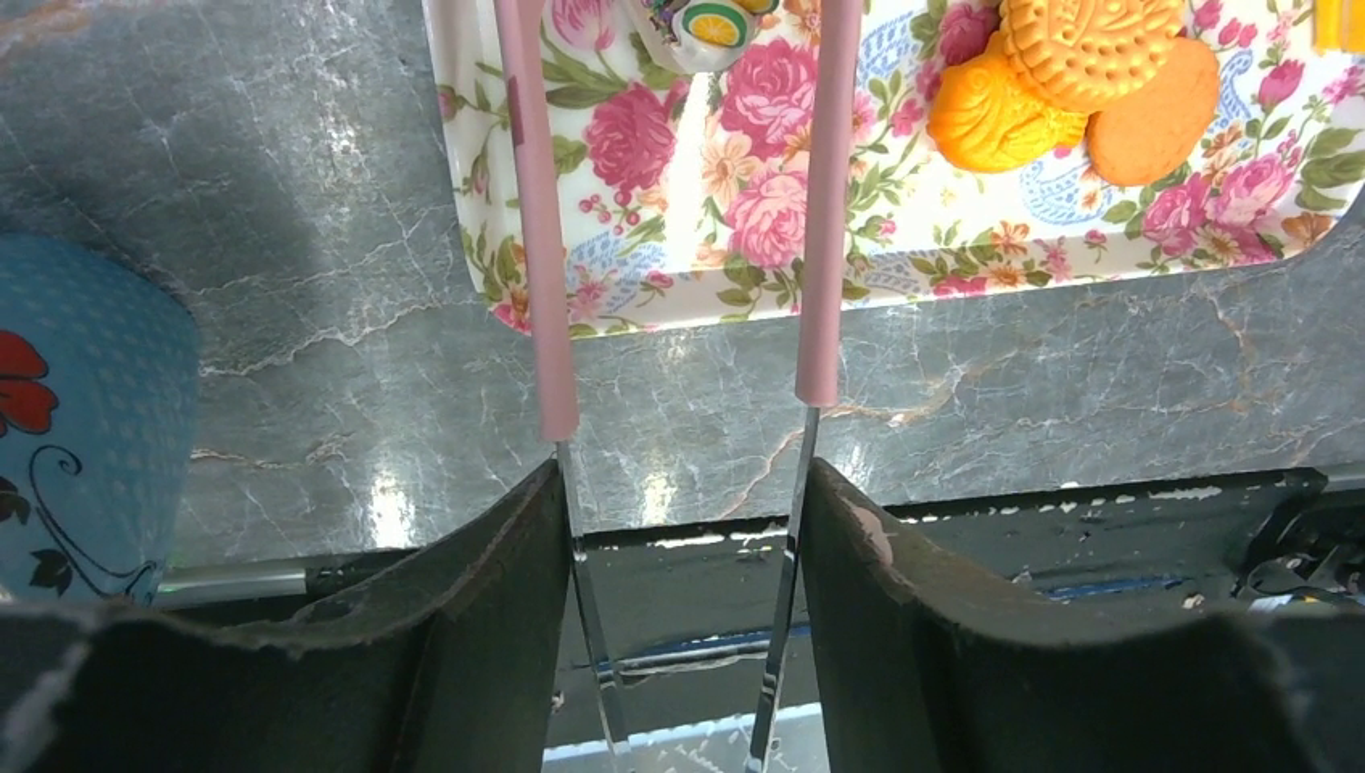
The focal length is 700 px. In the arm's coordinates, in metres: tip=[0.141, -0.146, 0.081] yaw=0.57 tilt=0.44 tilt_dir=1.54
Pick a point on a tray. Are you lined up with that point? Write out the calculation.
Tray: at (680, 145)
Going straight down, the gripper lands at: (622, 330)
Gap right in the image ~ 0.018 m
Gap up in the image ~ 0.054 m
Image right, in the arm's axes = (cos(yaw), sin(yaw)) = (cos(0.57), sin(0.57)) = (0.842, 0.540)
Image up, in the arm's axes = (-sin(yaw), cos(yaw)) = (-0.540, 0.842)
Move = gap right * image right + gap up * image up = 0.018 * (0.842, 0.540) + 0.054 * (-0.540, 0.842) = (-0.014, 0.055) m
Target = tip + move = (0.141, -0.146) + (-0.014, 0.055) = (0.127, -0.091) m
Distance to move = sqrt((-0.014)**2 + 0.055**2) = 0.057 m
Lined up (within 0.02 m)? 0.057 >= 0.02, so no
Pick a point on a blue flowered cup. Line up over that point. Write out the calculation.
Blue flowered cup: at (97, 330)
Going straight down, the gripper lands at: (622, 330)
Gap right in the image ~ -0.109 m
Gap up in the image ~ 0.034 m
Image right, in the arm's axes = (cos(yaw), sin(yaw)) = (cos(0.57), sin(0.57)) = (0.842, 0.540)
Image up, in the arm's axes = (-sin(yaw), cos(yaw)) = (-0.540, 0.842)
Move = gap right * image right + gap up * image up = -0.109 * (0.842, 0.540) + 0.034 * (-0.540, 0.842) = (-0.110, -0.030) m
Target = tip + move = (0.141, -0.146) + (-0.110, -0.030) = (0.031, -0.176) m
Distance to move = sqrt((-0.110)**2 + (-0.030)**2) = 0.114 m
Already lined up (within 0.02 m)? 0.114 >= 0.02, so no
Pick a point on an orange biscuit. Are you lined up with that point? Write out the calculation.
Orange biscuit: at (1145, 132)
Going straight down, the gripper lands at: (622, 330)
Gap right in the image ~ 0.162 m
Gap up in the image ~ 0.052 m
Image right, in the arm's axes = (cos(yaw), sin(yaw)) = (cos(0.57), sin(0.57)) = (0.842, 0.540)
Image up, in the arm's axes = (-sin(yaw), cos(yaw)) = (-0.540, 0.842)
Move = gap right * image right + gap up * image up = 0.162 * (0.842, 0.540) + 0.052 * (-0.540, 0.842) = (0.108, 0.131) m
Target = tip + move = (0.141, -0.146) + (0.108, 0.131) = (0.249, -0.015) m
Distance to move = sqrt(0.108**2 + 0.131**2) = 0.170 m
Lined up (within 0.02 m)? 0.170 >= 0.02, so no
